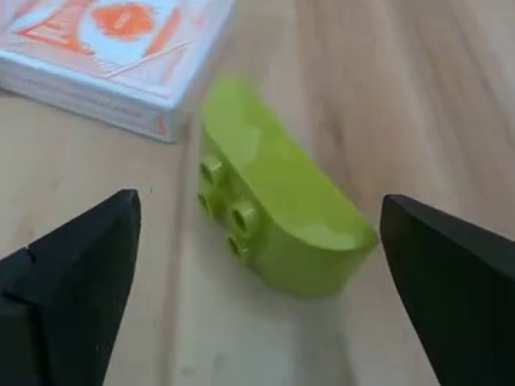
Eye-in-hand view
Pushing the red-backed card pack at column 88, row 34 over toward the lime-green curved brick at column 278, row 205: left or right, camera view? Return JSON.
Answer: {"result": "right"}
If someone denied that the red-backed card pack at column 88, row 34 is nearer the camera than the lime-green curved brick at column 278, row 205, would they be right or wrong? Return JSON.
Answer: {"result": "right"}
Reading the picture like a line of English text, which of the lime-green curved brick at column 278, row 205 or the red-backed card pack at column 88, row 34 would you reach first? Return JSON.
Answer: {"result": "the red-backed card pack"}
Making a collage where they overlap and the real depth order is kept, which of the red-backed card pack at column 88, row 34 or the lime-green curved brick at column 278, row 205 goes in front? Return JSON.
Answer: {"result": "the lime-green curved brick"}
